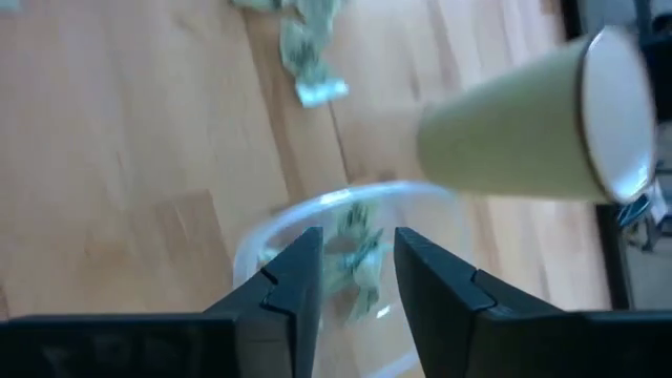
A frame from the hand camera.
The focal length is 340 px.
left or right from the gripper to the pale cream mug: Right
hand-cam up/down offset from the tool axis to the pale cream mug: Up: 2 centimeters
the pale cream mug approach depth from the gripper tips: 8 centimeters
